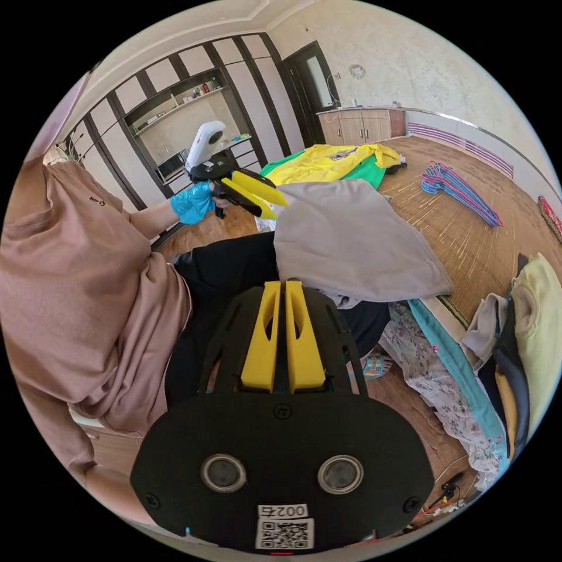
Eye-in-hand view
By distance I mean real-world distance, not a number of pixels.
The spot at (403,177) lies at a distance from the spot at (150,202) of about 384 centimeters.
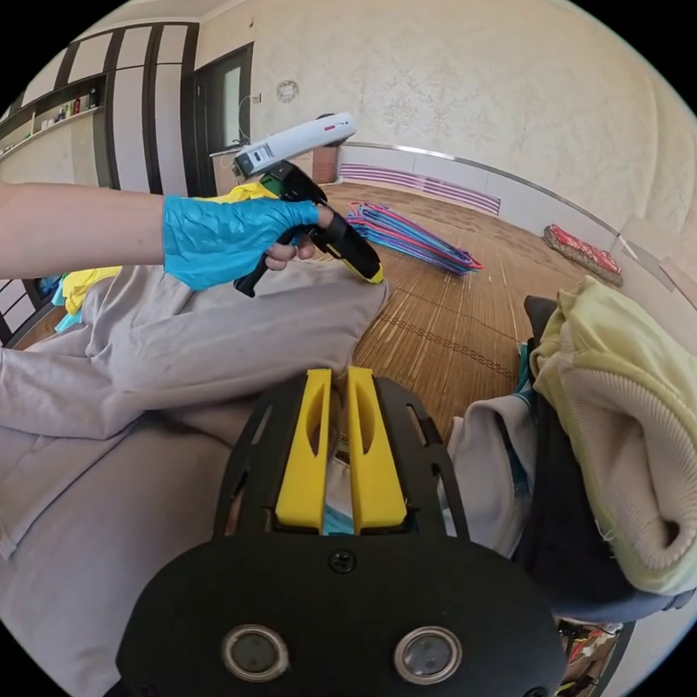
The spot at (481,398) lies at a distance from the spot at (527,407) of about 7 centimeters.
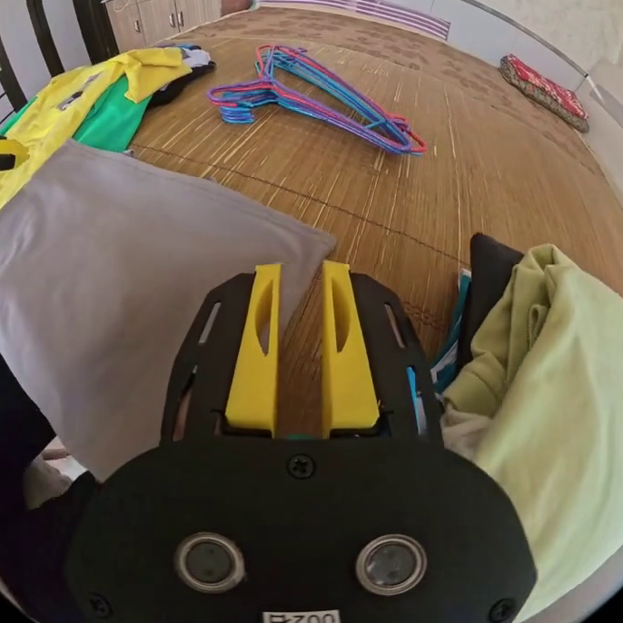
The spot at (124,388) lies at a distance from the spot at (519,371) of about 33 centimeters.
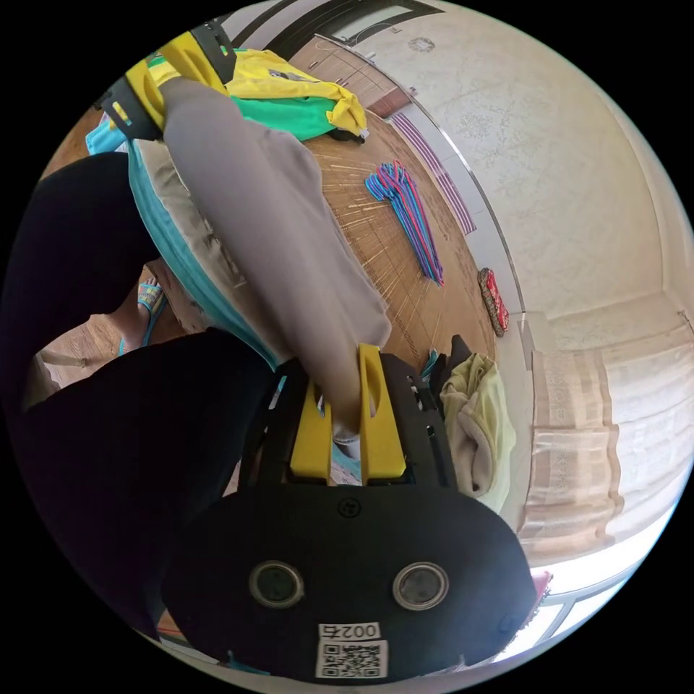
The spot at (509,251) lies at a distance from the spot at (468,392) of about 243 centimeters.
